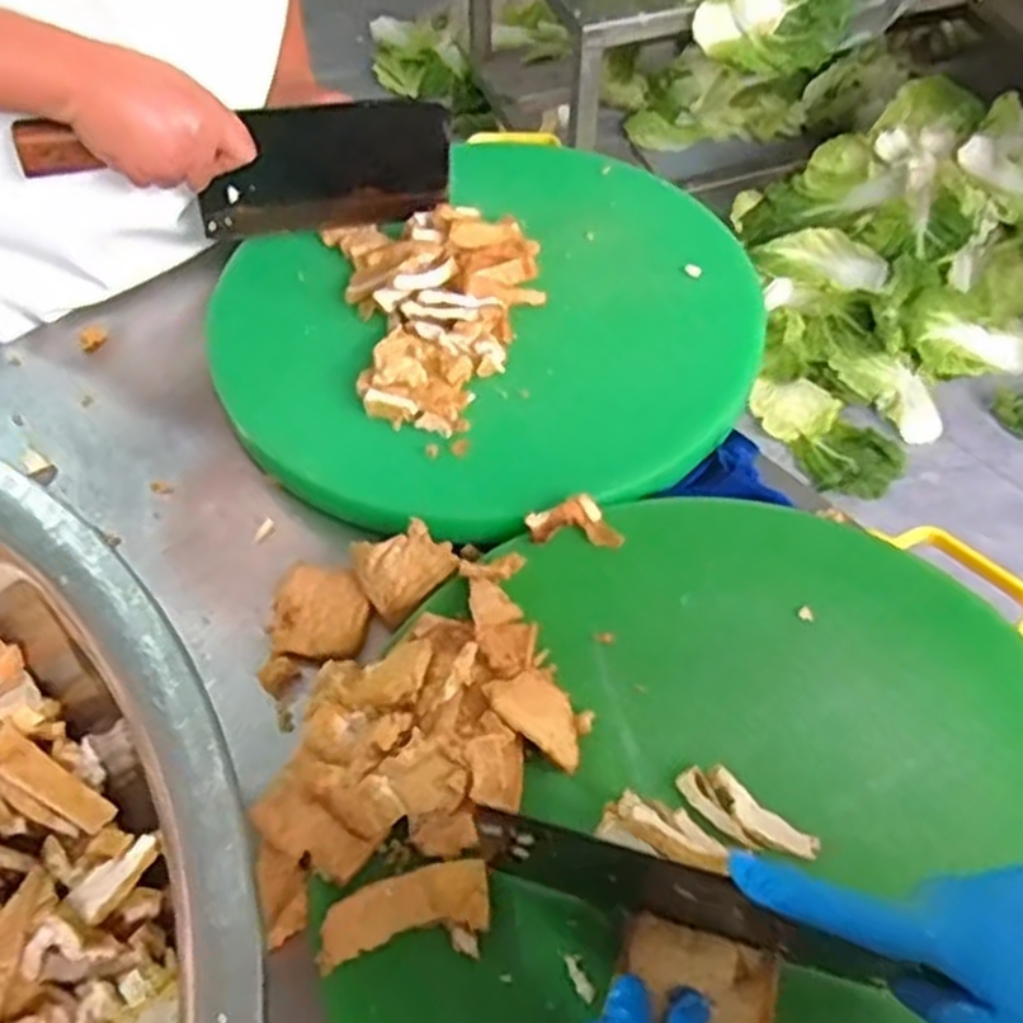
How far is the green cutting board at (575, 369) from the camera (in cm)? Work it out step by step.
Edges: (205, 345), (765, 345)
Real span ≈ 41.4 cm
Span in pixels = 765 - 205 = 560 px
Focal length ≈ 970 px
Depth = focal length · real span / span in pixels = 970 · 41.4 / 560 = 71.7 cm
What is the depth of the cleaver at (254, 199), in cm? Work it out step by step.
Edges: (24, 175), (448, 150)
Real span ≈ 31.0 cm
Span in pixels = √((448 - 24)² + (175 - 150)²) = 425 px
Depth = focal length · real span / span in pixels = 970 · 31.0 / 425 = 70.8 cm
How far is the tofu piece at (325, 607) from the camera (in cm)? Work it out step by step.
Edges: (270, 617), (370, 616)
Real span ≈ 6.2 cm
Span in pixels = √((370 - 270)² + (617 - 616)²) = 100 px
Depth = focal length · real span / span in pixels = 970 · 6.2 / 100 = 60.1 cm
